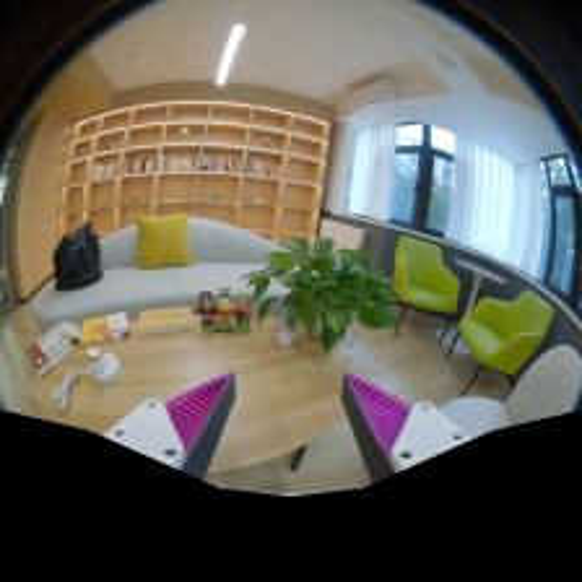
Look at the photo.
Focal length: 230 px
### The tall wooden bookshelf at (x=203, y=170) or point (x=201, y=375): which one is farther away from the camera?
The tall wooden bookshelf at (x=203, y=170)

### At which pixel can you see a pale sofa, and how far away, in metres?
(x=157, y=268), 1.3 m

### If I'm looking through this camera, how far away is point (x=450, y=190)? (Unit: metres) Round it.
Roughly 2.1 m

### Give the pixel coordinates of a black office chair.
I'd need a view that shows the black office chair, and this one doesn't.

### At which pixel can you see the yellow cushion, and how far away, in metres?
(x=164, y=240), 1.3 m

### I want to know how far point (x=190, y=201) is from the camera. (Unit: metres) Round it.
Roughly 2.5 m

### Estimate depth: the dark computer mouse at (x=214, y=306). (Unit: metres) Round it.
This photo doesn't show any dark computer mouse.

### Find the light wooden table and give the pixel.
(x=274, y=385)

